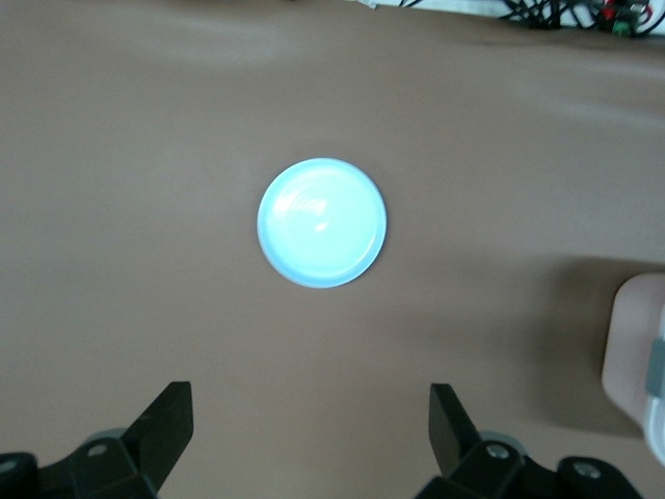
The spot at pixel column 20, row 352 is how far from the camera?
65 cm
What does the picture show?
A round, shiny light-blue object lies on a plain greyish-brown surface, with two black gripper fingers at the bottom of the view.
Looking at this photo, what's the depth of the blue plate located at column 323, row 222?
59 cm
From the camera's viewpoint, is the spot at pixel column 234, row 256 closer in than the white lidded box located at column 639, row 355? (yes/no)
No
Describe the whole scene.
A glossy pale-blue disc-like object sits on a plain greyish-brown surface, with black gripper fingers reaching in from the bottom left and bottom right. Part of a whitish container with a blue-grey clasp-like piece shows at the right edge, casting a shadow. Dark wires and some red and green parts are visible at the top right.
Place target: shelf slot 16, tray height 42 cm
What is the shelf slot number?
The shelf slot number is 16.
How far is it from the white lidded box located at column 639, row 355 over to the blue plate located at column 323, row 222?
44 cm
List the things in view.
Light-blue round object, whitish container, wires, black gripper fingers
